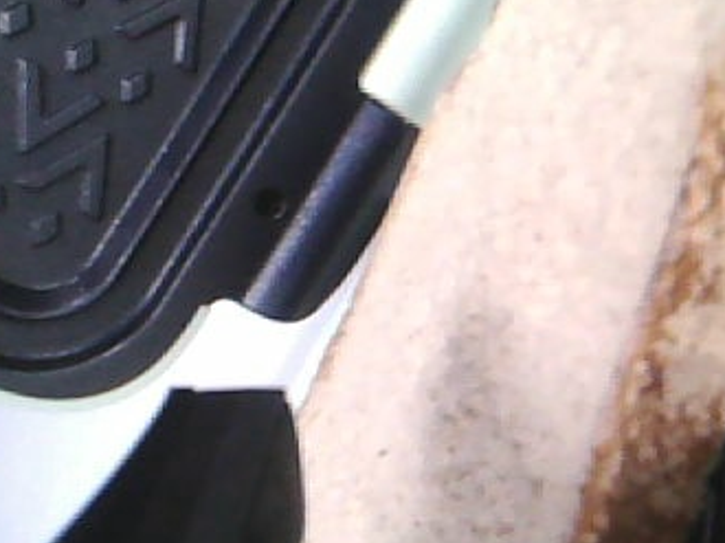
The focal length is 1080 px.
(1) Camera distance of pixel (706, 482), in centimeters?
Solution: ~12.9 centimeters
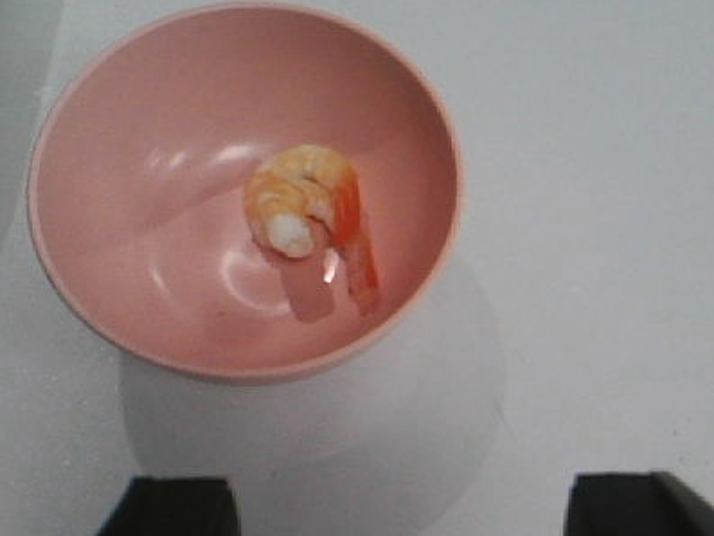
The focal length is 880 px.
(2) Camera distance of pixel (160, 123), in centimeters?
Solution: ~31.7 centimeters
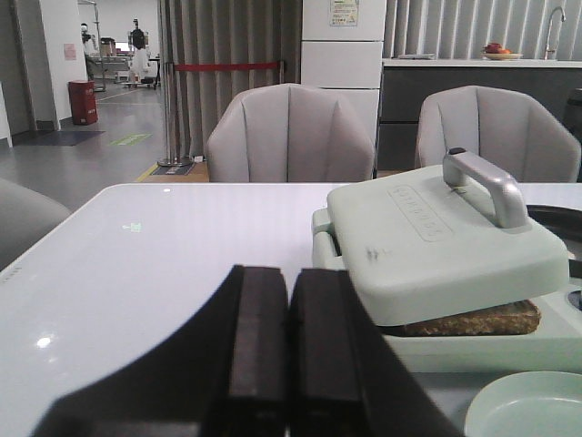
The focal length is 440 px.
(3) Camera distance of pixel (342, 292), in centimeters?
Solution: ~10.1 centimeters
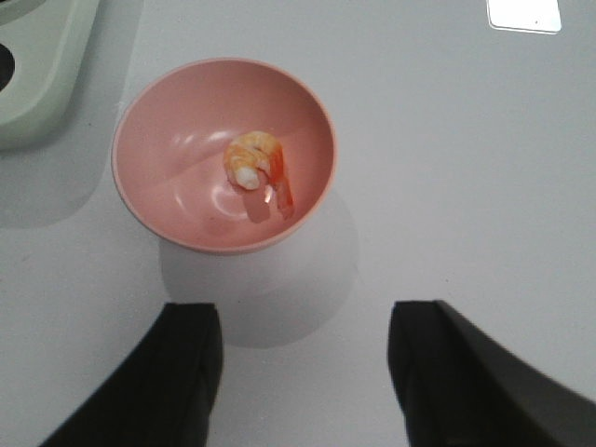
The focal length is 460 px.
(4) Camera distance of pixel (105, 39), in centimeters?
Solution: ~37.8 centimeters
